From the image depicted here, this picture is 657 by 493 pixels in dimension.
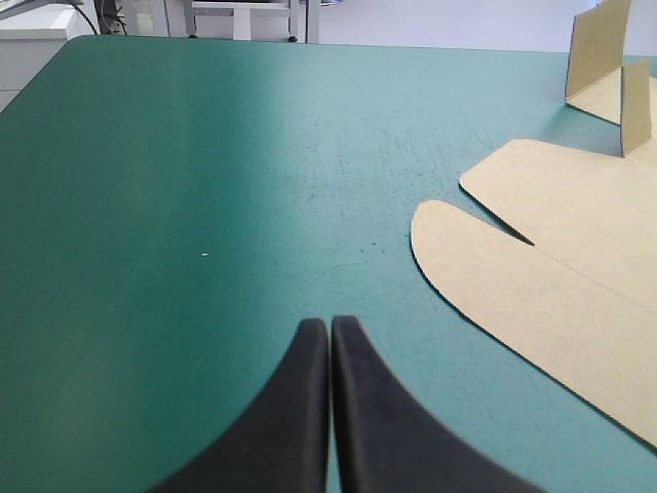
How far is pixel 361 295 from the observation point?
36.5 centimetres

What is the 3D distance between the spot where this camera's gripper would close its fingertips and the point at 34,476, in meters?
0.23

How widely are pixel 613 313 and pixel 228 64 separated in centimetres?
52.8

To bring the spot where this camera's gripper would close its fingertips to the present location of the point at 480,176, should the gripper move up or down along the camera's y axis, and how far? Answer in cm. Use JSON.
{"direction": "up", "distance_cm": 7.5}

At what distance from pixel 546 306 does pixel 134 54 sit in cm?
58.5

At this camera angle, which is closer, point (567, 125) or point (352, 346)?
point (352, 346)

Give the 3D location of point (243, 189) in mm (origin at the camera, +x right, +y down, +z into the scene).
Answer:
(-73, -29, 458)

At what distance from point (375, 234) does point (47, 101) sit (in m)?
0.40

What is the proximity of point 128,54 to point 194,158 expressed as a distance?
10.86 inches

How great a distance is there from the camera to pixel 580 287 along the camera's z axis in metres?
0.38

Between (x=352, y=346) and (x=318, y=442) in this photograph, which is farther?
(x=352, y=346)

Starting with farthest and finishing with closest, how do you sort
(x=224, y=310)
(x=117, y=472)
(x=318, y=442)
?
(x=224, y=310)
(x=117, y=472)
(x=318, y=442)

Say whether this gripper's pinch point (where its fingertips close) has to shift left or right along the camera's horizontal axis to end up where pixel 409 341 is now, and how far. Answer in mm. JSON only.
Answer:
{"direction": "right", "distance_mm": 54}

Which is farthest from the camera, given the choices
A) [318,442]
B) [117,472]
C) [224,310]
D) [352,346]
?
[224,310]

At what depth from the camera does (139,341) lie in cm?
32.5

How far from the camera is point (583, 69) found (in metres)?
0.65

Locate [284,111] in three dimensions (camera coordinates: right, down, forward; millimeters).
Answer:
(-45, -125, 577)

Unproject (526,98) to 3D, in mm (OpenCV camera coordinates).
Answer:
(251, -154, 637)

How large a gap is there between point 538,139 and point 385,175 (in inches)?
7.60

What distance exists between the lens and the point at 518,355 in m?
0.33

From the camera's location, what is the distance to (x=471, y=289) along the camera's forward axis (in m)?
0.38

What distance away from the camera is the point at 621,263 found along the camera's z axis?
40.7cm

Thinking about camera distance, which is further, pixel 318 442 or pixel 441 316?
pixel 441 316

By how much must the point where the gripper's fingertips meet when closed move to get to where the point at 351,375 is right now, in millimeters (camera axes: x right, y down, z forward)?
(3, -5, -31)

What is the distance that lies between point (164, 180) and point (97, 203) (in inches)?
2.38

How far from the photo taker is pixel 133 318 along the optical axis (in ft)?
1.11

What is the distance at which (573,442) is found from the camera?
28.9 centimetres
